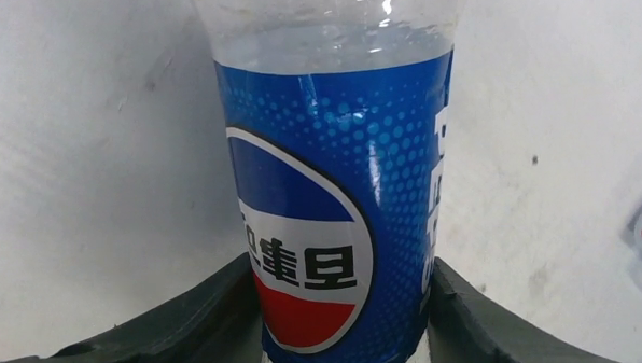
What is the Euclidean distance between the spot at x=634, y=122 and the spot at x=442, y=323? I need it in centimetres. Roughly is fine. 16
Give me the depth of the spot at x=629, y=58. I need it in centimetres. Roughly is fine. 19
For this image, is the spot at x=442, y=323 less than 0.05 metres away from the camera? No.
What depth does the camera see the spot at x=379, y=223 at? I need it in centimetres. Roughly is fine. 9
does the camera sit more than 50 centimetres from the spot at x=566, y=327 No.
